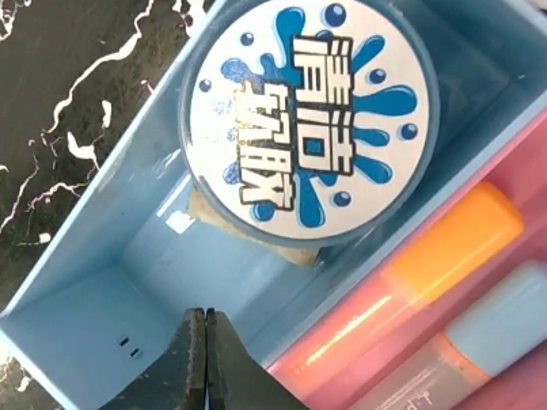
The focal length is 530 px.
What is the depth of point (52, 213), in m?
0.25
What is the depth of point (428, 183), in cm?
14.0
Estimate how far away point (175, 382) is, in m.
0.09
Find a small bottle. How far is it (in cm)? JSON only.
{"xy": [535, 300], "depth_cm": 17.1}
